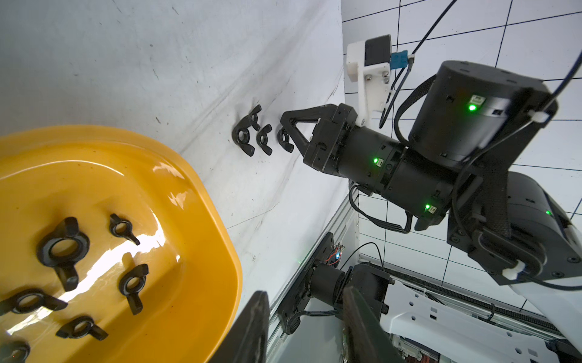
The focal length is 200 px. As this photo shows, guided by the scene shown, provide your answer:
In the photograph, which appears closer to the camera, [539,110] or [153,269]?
[539,110]

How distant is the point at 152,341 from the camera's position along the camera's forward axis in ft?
0.493

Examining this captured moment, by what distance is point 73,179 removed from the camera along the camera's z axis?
0.117 m

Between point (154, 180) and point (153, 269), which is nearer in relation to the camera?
point (154, 180)

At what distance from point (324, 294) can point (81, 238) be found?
355 mm

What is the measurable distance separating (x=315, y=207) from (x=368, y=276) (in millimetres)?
149

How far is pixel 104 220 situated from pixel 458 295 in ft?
2.548

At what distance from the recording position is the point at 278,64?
0.873ft

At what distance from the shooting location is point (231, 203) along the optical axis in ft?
0.767

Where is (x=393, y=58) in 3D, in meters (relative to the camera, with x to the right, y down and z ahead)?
(0.104, -0.125, 0.221)

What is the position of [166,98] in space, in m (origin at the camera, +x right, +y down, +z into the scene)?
(-0.105, -0.062, 0.162)

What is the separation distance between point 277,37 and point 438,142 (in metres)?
0.217

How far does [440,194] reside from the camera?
173mm

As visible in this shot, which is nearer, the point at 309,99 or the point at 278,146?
the point at 278,146

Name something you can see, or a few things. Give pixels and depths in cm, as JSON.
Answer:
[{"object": "green lights", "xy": [471, 108], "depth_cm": 13.7}]

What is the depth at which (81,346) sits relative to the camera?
0.129 m

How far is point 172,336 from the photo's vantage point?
152mm

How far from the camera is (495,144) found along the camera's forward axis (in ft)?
0.455
